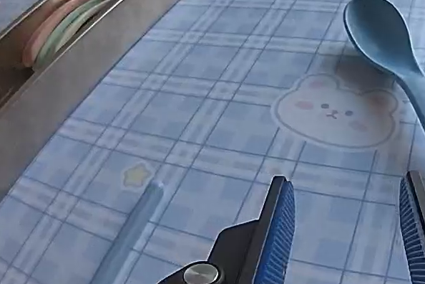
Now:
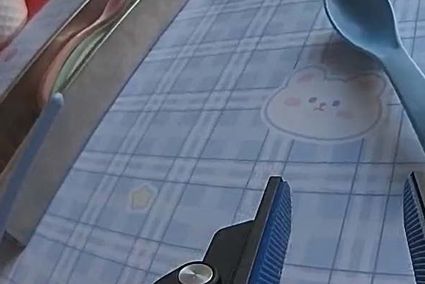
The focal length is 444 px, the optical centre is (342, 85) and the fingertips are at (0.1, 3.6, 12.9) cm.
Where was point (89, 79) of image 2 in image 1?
[89, 46]
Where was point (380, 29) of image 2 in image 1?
[398, 51]
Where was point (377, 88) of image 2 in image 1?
[390, 105]
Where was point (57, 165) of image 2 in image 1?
[42, 127]
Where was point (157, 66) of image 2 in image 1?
[158, 46]
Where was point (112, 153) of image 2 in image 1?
[104, 125]
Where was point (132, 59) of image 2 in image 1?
[132, 34]
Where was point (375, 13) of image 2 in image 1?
[392, 35]
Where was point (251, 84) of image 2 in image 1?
[260, 81]
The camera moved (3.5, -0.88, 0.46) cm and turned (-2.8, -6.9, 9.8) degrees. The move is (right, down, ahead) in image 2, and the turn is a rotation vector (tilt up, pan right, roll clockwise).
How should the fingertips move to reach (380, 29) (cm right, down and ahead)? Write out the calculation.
Match in image 1: (398, 51)
Lens distortion: small
Without the rotation = (398, 51) rotated by (2.8, 6.9, -9.8) degrees = (445, 14)
Shift in x = 445 - 380 = 65 px
Pixels from centre = 445 - 342 = 103 px
Depth = (focal length × move right - pixels from centre × move ahead) / shift = (444 × 3.5 - 103 × 0.46) / 65 = (1554 - 47.38) / 65 = 1506.62 / 65 = 23.2 cm
Right of the camera = (x - centre x) × depth / focal length = (380 - 342) × 23.2 / 444 = 2.0 cm
Down from the camera = (y - centre y) × depth / focal length = (29 - 85) × 23.2 / 444 = -2.9 cm
Offset = (right, down, depth) - fingertips = (2.0, -2.9, 23.2) - (0.1, 3.6, 12.9) = (1.9, -6.5, 10.3) cm
Would the fingertips close on that exact spot? no
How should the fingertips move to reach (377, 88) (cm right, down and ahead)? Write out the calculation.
Match in image 1: (390, 105)
Lens distortion: small
Without the rotation = (390, 105) rotated by (2.8, 6.9, -9.8) degrees = (446, 70)
Shift in x = 446 - 377 = 69 px
Pixels from centre = 446 - 342 = 104 px
Depth = (focal length × move right - pixels from centre × move ahead) / shift = (444 × 3.5 - 104 × 0.46) / 69 = (1554 - 47.84) / 69 = 1506.16 / 69 = 21.8 cm
Right of the camera = (x - centre x) × depth / focal length = (377 - 342) × 21.8 / 444 = 1.7 cm
Down from the camera = (y - centre y) × depth / focal length = (88 - 85) × 21.8 / 444 = 0.1 cm
Offset = (right, down, depth) - fingertips = (1.7, 0.1, 21.8) - (0.1, 3.6, 12.9) = (1.6, -3.5, 8.9) cm
Would the fingertips close on that exact spot? no
